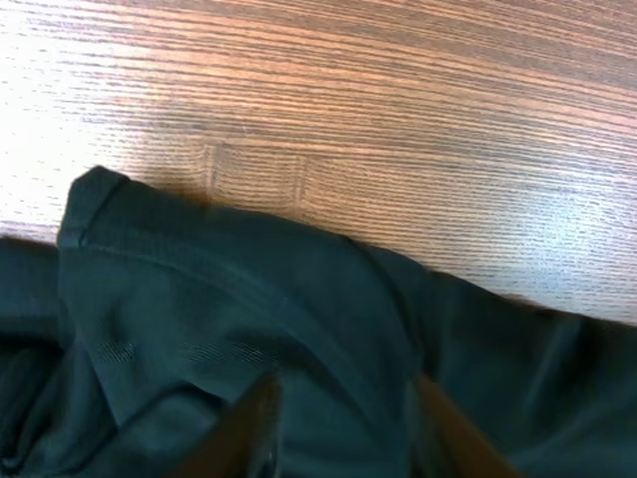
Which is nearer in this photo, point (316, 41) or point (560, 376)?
point (316, 41)

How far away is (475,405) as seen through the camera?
20.1 centimetres

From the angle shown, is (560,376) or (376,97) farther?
(560,376)

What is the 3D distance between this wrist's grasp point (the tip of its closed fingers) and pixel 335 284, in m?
0.084

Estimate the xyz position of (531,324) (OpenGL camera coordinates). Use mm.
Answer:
(106, -43, -207)

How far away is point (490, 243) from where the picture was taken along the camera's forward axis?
20.0 cm

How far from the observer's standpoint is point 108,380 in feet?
0.553

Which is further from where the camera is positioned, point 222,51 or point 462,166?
point 462,166

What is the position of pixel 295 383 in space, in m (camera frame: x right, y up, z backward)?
(-0.009, -0.059, -0.176)

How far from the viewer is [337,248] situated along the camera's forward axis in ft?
0.592

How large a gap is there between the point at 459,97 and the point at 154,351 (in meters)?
0.163

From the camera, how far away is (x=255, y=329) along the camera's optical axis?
0.556 feet

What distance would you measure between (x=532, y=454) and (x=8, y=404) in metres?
0.234

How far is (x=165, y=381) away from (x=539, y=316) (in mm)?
176

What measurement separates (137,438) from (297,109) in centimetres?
14.6

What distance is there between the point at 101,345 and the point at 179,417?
0.136 feet

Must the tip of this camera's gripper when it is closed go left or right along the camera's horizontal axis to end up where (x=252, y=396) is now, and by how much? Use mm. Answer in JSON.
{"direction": "left", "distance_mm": 18}

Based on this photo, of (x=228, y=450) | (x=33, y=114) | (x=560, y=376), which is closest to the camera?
(x=228, y=450)

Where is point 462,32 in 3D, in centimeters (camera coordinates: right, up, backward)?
(6.1, 8.8, -17.8)

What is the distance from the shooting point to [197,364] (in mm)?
168

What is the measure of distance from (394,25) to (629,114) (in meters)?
0.125

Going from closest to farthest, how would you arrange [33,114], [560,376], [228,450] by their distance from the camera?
[228,450]
[33,114]
[560,376]

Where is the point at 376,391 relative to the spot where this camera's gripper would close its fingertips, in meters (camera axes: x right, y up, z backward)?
(0.019, -0.031, -0.088)

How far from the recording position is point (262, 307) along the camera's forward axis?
16.7 centimetres

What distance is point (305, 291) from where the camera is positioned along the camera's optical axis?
0.172m

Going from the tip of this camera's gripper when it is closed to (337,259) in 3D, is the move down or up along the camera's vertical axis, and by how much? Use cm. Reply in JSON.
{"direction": "up", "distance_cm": 2.5}

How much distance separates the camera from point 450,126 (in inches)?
7.31
